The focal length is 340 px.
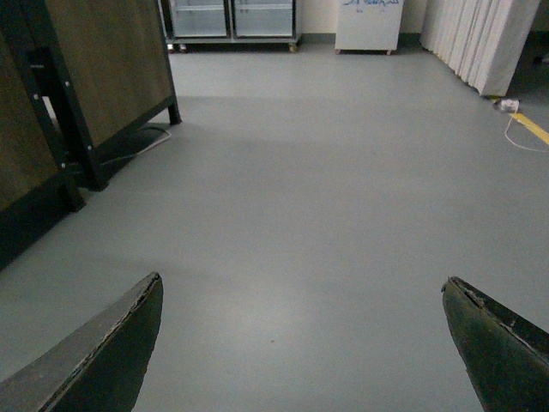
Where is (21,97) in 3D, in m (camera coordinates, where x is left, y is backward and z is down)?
(0.649, -0.864, -0.288)

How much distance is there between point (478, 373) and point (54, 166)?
113.4 cm

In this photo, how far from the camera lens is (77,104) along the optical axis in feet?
3.359

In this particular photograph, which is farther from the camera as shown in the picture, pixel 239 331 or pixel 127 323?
pixel 239 331

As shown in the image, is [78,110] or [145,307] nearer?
[145,307]

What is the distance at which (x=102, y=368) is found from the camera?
7.0 cm

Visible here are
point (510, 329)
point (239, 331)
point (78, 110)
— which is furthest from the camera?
point (78, 110)

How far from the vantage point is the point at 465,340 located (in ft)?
0.290

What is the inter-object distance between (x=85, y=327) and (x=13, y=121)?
1023 mm

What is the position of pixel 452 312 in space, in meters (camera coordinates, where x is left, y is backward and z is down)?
(-0.050, -0.095, 0.028)

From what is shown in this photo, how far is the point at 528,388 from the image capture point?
70 mm

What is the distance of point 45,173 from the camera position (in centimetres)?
94.5

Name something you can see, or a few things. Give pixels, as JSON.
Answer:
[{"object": "white curtain", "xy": [480, 34]}]

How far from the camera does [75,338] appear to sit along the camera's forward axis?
7.1cm

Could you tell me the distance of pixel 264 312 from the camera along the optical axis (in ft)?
2.449

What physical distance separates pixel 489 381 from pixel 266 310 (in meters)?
0.697

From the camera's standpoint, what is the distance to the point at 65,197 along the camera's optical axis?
3.456 ft

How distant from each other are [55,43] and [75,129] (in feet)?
0.778
